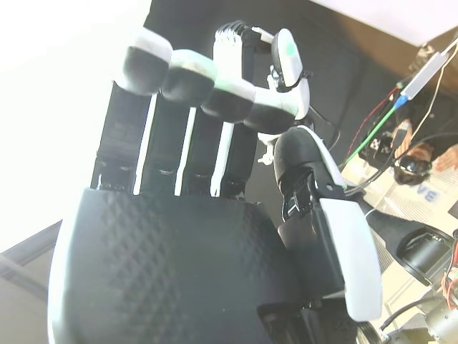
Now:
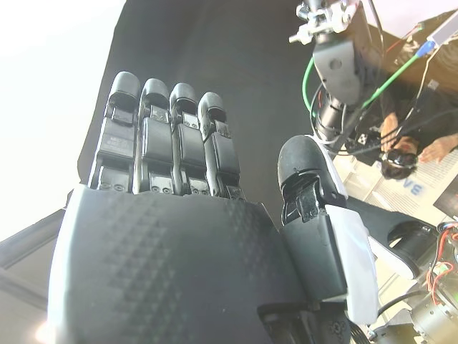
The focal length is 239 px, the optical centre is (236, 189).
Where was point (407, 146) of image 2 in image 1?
[420, 153]
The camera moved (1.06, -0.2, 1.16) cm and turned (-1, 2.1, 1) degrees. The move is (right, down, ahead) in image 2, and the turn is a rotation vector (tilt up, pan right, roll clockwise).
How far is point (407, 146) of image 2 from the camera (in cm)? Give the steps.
In image 1: (420, 153)
Lens distortion: too large to triangulate
Depth ≈ 57.9 cm
